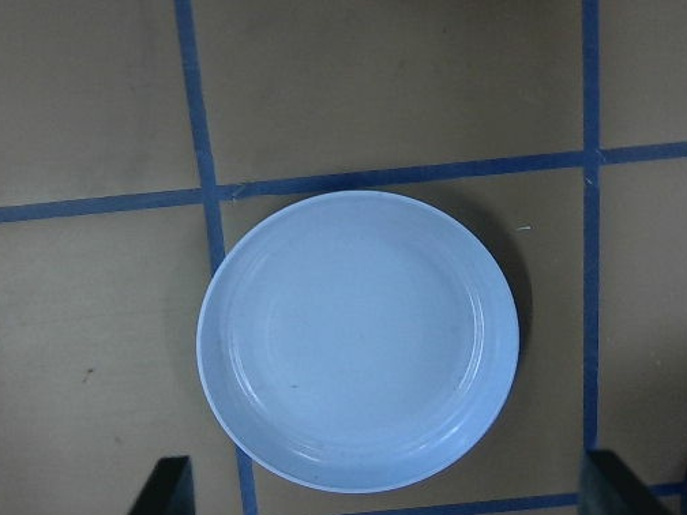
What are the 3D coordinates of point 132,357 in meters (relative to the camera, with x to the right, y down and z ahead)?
(-0.139, 0.066, 0.420)

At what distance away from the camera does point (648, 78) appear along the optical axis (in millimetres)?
384

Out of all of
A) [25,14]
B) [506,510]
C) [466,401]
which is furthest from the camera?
[506,510]

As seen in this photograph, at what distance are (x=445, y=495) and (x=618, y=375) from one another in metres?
0.145

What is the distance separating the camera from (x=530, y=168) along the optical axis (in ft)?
1.299

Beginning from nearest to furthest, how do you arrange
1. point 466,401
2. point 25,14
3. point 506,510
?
point 25,14
point 466,401
point 506,510

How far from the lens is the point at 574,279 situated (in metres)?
0.414

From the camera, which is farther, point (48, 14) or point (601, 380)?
point (601, 380)

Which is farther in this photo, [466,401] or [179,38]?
[466,401]

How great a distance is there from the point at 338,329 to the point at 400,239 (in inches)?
2.83

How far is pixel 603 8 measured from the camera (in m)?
0.374

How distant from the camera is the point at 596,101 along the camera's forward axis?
1.269ft

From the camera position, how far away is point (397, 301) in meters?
0.411

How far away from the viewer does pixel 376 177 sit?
15.56 inches

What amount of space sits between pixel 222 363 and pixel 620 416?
27.2 cm

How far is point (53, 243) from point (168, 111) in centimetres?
11.2

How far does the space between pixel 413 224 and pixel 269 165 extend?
3.80 inches

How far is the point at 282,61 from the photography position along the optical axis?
1.235 feet

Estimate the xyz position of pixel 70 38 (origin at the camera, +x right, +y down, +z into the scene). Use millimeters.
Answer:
(-162, -130, 370)

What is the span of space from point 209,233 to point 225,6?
0.138 meters

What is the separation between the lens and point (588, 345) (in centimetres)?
42.6

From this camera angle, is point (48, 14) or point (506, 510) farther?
point (506, 510)

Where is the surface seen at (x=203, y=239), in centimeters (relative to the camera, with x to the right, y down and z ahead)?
(-8.9, -1.2, 40.2)
